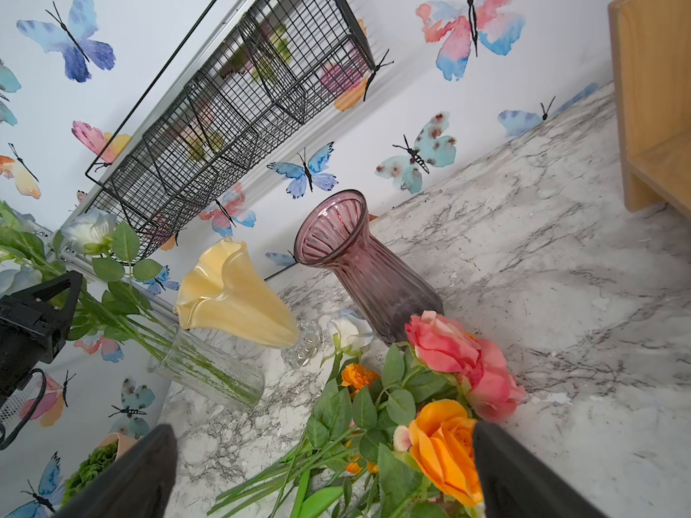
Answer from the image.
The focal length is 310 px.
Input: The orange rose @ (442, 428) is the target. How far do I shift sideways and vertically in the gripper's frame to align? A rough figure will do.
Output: right 103 mm, down 140 mm
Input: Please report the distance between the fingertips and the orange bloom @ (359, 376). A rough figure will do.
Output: 342 mm
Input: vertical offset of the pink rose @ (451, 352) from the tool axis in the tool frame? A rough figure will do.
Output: down 124 mm
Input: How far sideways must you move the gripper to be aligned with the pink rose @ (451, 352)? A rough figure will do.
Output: right 134 mm
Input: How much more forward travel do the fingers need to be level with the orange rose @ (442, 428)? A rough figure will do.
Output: 114 mm
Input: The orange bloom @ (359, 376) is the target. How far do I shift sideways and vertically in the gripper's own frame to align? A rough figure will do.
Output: right 54 mm, down 224 mm
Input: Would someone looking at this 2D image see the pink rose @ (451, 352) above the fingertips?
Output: yes
